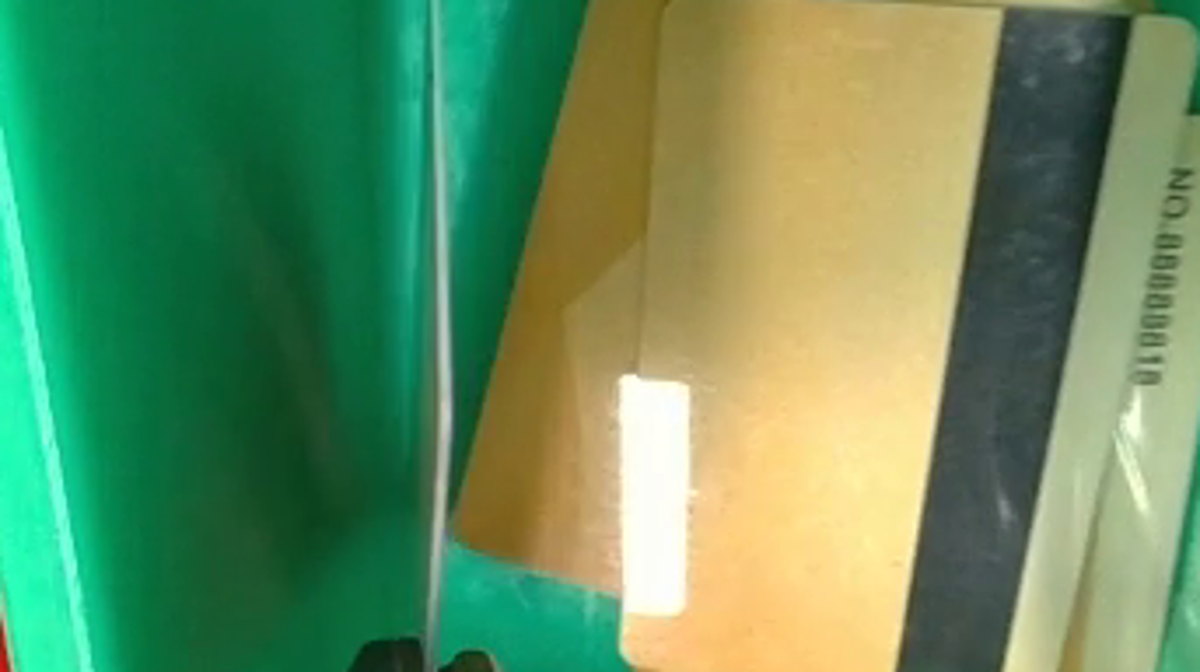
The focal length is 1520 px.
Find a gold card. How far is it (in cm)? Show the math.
Pixel: (907, 148)
Edges: (642, 328), (1126, 371)
Apparent size = sqrt((1126 - 642)^2 + (371 - 328)^2) = 486 px
Physical size: about 5.3 cm
Depth = focal length * physical size / apparent size = 1520 * 5.3 / 486 = 16.6 cm
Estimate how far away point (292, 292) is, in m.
0.155
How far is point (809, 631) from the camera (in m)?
0.187
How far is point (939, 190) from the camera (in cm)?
16.0
